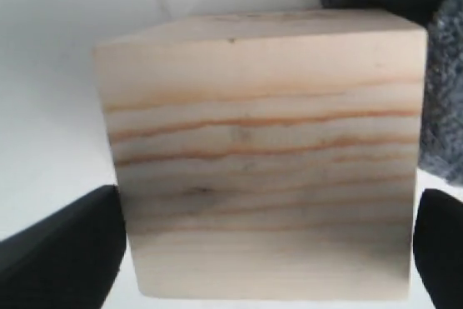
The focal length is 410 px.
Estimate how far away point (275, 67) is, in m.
0.10
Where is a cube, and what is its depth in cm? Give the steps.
Position in the image: (266, 148)
Edges: (112, 155), (417, 155)
Apparent span = 417 − 112 = 305 px
Actual span ≈ 7.7 cm
Distance from the camera = focal length × actual span / apparent span = 410 × 7.7 / 305 = 10.4 cm
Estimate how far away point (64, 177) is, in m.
0.21
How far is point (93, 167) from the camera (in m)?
0.20
